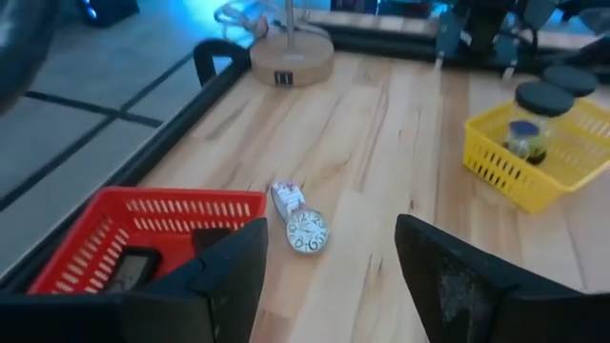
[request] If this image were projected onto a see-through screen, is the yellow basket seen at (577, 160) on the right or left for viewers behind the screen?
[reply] Left
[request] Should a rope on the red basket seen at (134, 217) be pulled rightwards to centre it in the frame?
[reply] Yes
